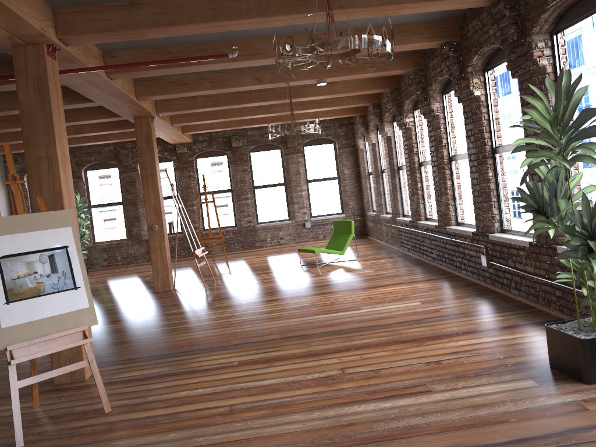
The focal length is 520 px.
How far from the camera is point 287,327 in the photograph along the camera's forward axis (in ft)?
18.7

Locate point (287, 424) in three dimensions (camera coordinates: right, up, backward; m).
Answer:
(-0.07, -1.46, -3.35)

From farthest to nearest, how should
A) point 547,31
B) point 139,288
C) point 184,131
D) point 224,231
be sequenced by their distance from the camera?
point 224,231
point 184,131
point 139,288
point 547,31

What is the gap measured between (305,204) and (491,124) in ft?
26.9

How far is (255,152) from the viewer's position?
14166mm

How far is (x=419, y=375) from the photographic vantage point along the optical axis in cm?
390

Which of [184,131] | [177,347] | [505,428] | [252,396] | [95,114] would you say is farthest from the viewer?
[184,131]

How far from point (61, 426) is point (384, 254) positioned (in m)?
7.63

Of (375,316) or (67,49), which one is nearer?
(67,49)

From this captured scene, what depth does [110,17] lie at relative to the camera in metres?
4.68

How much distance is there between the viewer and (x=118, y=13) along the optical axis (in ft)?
15.4

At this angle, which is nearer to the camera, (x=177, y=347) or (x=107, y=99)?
(x=177, y=347)

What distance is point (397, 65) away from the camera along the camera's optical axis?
25.7ft

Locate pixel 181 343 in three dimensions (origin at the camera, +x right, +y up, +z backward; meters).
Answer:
(-1.27, -1.56, -5.60)

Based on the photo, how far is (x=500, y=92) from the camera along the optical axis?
602 cm

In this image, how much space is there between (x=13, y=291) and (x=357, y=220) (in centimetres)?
1110

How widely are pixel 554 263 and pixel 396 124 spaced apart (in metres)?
5.22

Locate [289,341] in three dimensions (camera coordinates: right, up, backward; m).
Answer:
(-0.09, -1.43, -5.19)

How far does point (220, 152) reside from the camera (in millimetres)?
14063

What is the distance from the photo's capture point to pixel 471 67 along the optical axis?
6.24 metres

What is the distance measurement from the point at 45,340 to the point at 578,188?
466 centimetres

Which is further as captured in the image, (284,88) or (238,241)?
(238,241)

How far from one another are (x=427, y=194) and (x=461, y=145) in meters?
1.81
